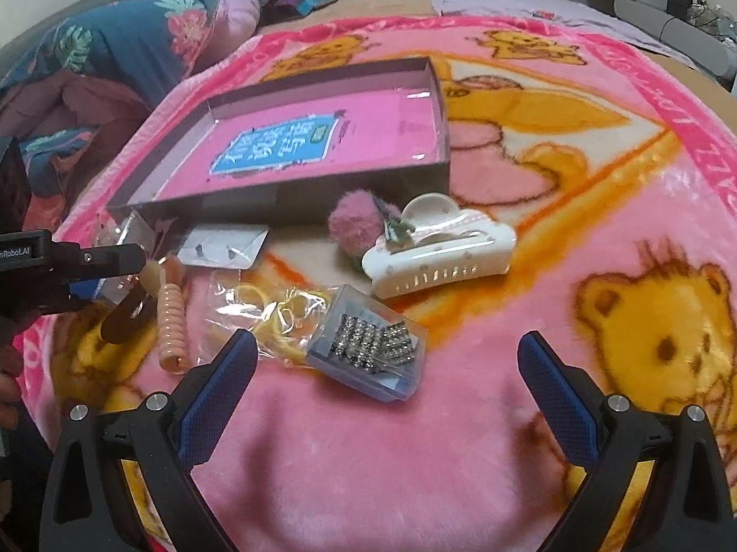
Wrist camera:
The real width of the pink pompom is roughly 0.028 meters.
The camera sees the pink bear blanket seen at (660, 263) at a depth of 0.146 meters.
